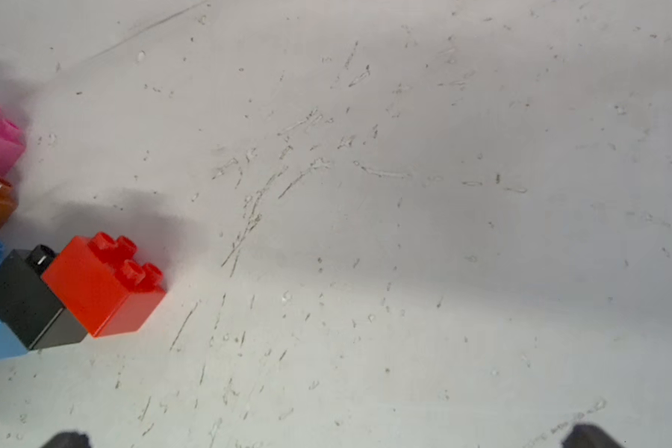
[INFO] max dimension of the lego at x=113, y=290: 0.040 m
